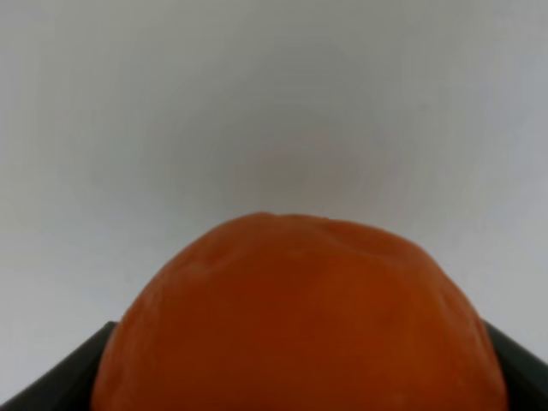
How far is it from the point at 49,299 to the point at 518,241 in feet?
0.529

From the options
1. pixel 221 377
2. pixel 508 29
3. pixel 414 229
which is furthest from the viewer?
pixel 414 229

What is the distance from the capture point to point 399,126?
0.158 m

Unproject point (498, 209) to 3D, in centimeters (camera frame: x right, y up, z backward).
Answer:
(7.1, -0.2, -16.6)

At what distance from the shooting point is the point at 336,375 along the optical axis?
72 millimetres

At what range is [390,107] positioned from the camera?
15.7 centimetres

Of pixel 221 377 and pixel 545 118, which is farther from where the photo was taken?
pixel 545 118

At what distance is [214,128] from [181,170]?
0.70 inches

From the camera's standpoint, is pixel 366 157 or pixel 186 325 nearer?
pixel 186 325

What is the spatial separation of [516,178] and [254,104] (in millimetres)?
84

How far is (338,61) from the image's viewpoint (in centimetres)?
15.3

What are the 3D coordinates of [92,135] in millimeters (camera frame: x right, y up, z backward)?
(-57, 21, -165)

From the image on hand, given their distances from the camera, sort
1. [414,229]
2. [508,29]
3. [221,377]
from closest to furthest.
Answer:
1. [221,377]
2. [508,29]
3. [414,229]

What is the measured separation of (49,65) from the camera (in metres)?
0.159

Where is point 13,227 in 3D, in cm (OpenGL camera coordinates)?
(-8.8, -0.8, -17.9)

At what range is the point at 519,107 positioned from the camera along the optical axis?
0.155 m

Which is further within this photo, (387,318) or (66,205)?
(66,205)

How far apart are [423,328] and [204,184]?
0.103 meters

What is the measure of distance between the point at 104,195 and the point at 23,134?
3.1 cm

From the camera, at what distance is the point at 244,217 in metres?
0.166

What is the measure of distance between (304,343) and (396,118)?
3.99 inches

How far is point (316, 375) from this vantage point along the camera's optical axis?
7.2cm

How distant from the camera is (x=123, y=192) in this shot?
0.562 feet
